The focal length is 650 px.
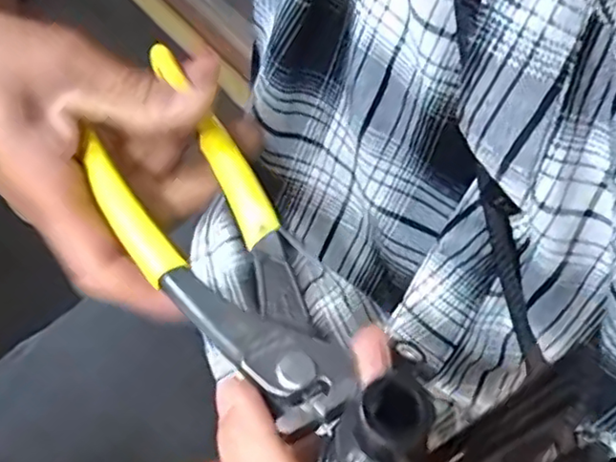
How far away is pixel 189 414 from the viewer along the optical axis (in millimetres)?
473

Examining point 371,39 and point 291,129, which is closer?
point 371,39

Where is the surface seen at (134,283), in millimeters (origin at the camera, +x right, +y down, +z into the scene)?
(-57, 17, 212)

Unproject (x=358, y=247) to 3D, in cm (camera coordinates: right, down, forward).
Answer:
(2.3, 0.8, 29.5)

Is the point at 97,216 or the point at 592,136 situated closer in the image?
the point at 592,136

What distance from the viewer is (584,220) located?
0.20 m

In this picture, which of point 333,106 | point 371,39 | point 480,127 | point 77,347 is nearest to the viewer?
point 480,127

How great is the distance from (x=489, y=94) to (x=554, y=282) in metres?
0.07

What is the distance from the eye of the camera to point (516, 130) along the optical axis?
0.19m

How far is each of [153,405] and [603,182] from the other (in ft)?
1.18

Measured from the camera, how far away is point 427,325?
10.95 inches

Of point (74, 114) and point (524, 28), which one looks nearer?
point (524, 28)

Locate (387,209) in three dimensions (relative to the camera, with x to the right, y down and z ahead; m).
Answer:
(0.032, -0.009, 0.266)

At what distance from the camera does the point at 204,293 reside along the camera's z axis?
19.0 centimetres

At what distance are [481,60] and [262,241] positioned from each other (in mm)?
84

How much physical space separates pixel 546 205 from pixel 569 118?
0.03m

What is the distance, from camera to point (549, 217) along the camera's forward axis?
19.8cm

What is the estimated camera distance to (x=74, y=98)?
8.33 inches

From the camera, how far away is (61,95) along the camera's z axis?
0.21 metres

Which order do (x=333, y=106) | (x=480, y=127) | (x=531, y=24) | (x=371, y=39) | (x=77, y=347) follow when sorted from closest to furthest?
1. (x=531, y=24)
2. (x=480, y=127)
3. (x=371, y=39)
4. (x=333, y=106)
5. (x=77, y=347)

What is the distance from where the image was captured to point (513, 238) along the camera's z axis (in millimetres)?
241

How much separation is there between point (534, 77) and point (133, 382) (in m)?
0.37

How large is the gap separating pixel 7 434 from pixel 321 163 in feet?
0.94
